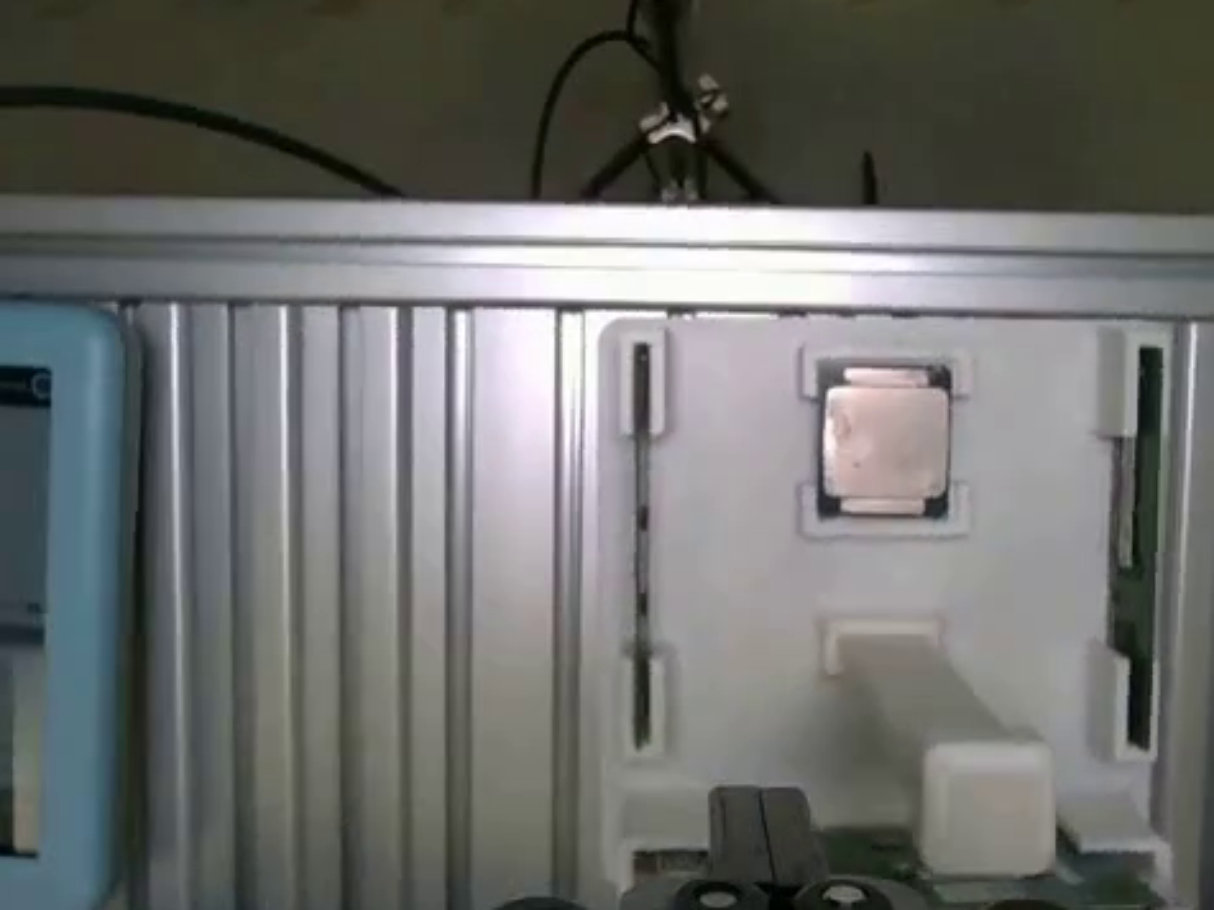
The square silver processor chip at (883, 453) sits 34.0 cm from the camera.
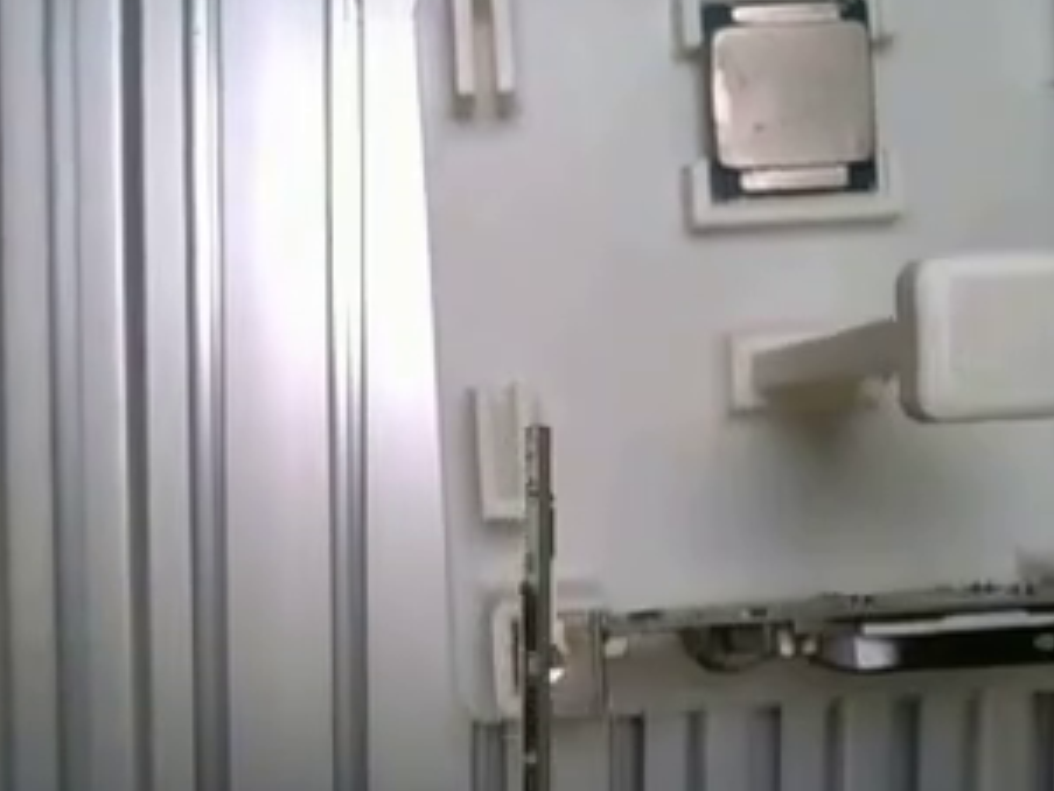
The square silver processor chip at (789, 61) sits 36.4 cm from the camera.
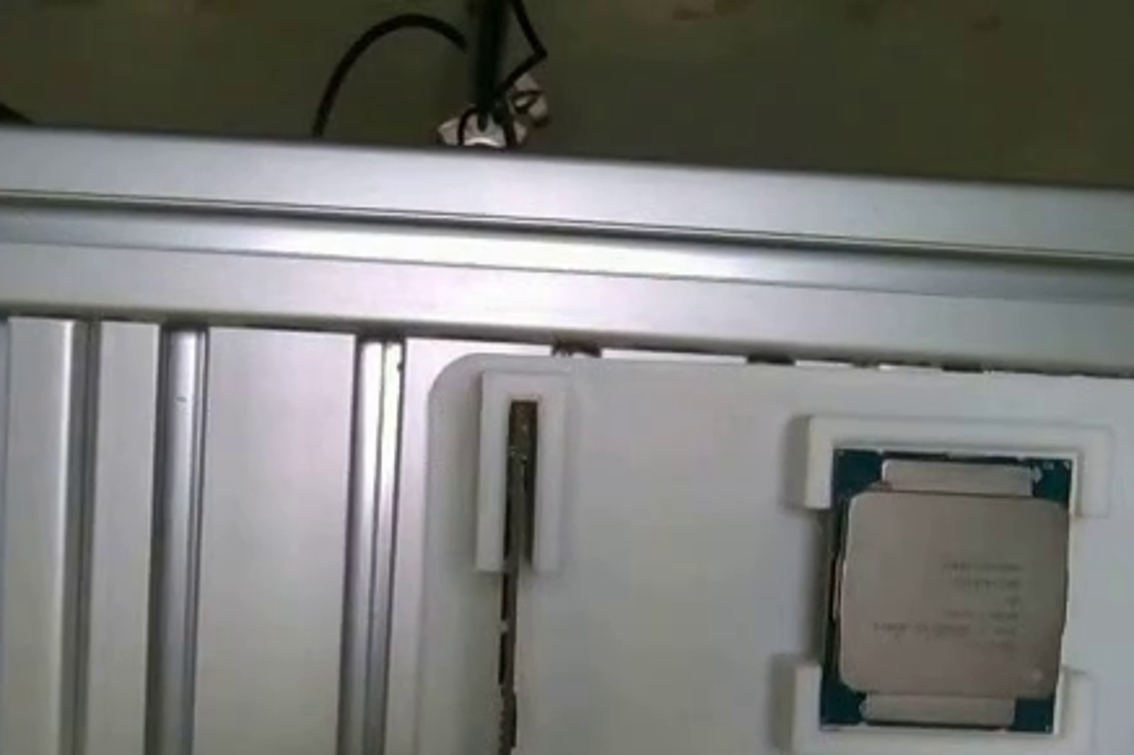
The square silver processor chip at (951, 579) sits 18.8 cm from the camera.
